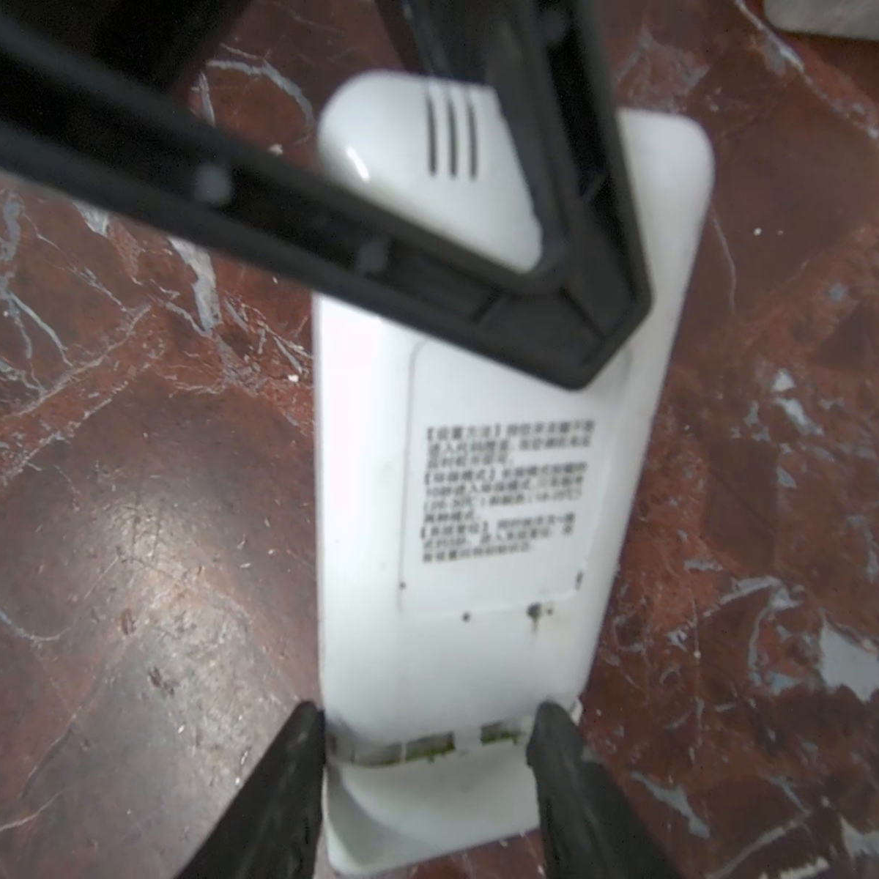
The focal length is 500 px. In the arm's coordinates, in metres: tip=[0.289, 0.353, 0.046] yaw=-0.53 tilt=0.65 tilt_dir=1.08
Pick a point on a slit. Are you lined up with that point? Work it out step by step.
Slit: pixel (428, 749)
Going straight down, the gripper lands at: (417, 725)
Offset right in the image ≈ 0.002 m
Offset up in the image ≈ -0.003 m
Image right, in the arm's axes = (cos(yaw), sin(yaw)) = (cos(-0.53), sin(-0.53)) = (0.863, -0.506)
Image up, in the arm's axes = (-sin(yaw), cos(yaw)) = (0.506, 0.863)
Move = offset right × image right + offset up × image up = 0.002 × (0.863, -0.506) + (-0.003) × (0.506, 0.863) = (0.000, -0.004) m
New position = tip + move = (0.289, 0.353) + (0.000, -0.004) = (0.289, 0.349) m
Distance to move = √(0.000² + (-0.004)²) = 0.004 m
Lined up (within 0.02 m)? 0.004 < 0.02, so yes
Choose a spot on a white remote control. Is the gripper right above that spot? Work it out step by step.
White remote control: pixel (484, 495)
Going straight down, the gripper lands at: (417, 725)
Offset right in the image ≈ 0.010 m
Offset up in the image ≈ 0.038 m
Image right, in the arm's axes = (cos(yaw), sin(yaw)) = (cos(-0.53), sin(-0.53)) = (0.863, -0.506)
Image up, in the arm's axes = (-sin(yaw), cos(yaw)) = (0.506, 0.863)
Move = offset right × image right + offset up × image up = 0.010 × (0.863, -0.506) + 0.038 × (0.506, 0.863) = (0.028, 0.028) m
New position = tip + move = (0.289, 0.353) + (0.028, 0.028) = (0.317, 0.381) m
Distance to move = √(0.028² + 0.028²) = 0.040 m
Lined up (within 0.02 m)? 0.040 ≥ 0.02, so no
